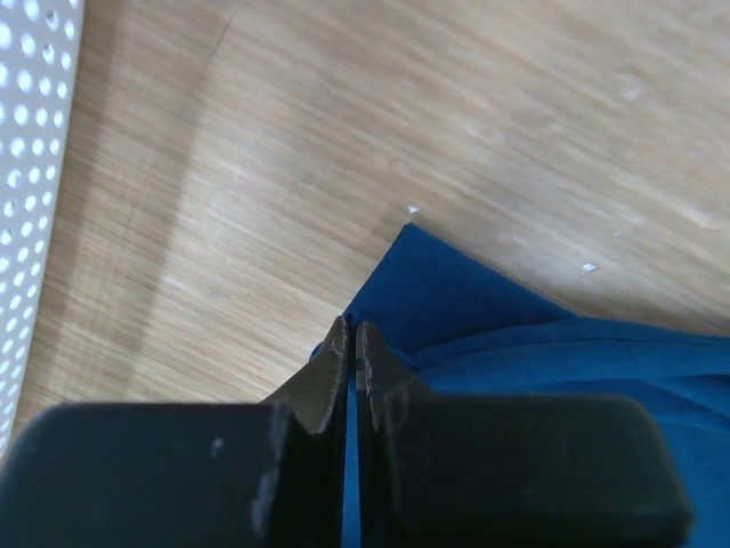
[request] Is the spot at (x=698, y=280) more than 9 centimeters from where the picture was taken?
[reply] Yep
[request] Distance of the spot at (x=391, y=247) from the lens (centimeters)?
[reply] The spot at (x=391, y=247) sits about 20 centimeters away.
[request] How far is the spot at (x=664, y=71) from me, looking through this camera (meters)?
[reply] 0.17 meters or so.
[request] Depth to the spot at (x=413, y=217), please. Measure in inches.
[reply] Estimated at 8 inches.
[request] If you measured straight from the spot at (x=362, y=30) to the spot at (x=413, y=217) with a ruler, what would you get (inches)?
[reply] I get 3 inches.
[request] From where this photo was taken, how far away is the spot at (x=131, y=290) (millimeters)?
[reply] That's 214 millimeters.
